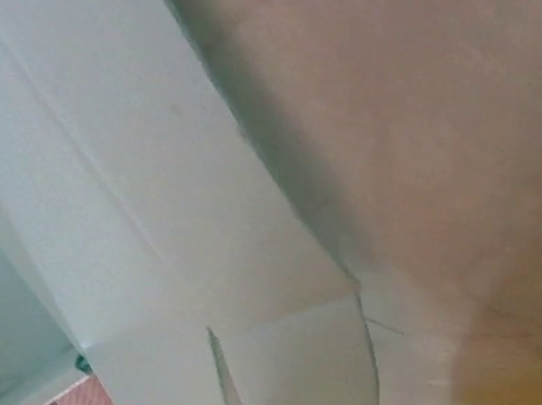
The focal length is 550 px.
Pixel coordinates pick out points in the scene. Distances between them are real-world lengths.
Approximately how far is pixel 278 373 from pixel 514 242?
2.54 inches

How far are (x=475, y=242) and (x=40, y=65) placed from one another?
0.293 feet

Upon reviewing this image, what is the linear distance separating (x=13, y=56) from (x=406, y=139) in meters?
0.090

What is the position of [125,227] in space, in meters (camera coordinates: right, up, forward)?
(-0.031, -0.005, 0.122)

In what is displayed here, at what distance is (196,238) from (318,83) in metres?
0.048

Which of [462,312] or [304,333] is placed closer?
[462,312]

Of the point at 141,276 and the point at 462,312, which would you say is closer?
the point at 462,312

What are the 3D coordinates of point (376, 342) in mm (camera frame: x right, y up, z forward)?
(17, -23, 88)

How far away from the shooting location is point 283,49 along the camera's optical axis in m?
0.070

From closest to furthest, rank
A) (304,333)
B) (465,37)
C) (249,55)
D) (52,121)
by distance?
1. (465,37)
2. (249,55)
3. (304,333)
4. (52,121)

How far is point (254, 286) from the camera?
101mm

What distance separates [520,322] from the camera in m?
0.064

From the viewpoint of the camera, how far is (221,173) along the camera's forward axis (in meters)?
0.092

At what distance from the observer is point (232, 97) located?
0.271 feet

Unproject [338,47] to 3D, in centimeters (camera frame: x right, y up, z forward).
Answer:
(0.8, 1.7, 6.3)

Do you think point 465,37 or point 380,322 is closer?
point 465,37

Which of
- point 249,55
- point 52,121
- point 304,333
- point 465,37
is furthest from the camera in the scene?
point 52,121

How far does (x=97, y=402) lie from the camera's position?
35.2cm

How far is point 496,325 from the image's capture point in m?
0.067

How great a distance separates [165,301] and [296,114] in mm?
70

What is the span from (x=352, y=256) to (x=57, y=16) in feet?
0.214

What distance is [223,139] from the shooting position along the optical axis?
0.286 ft

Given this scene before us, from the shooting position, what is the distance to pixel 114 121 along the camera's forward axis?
104 mm
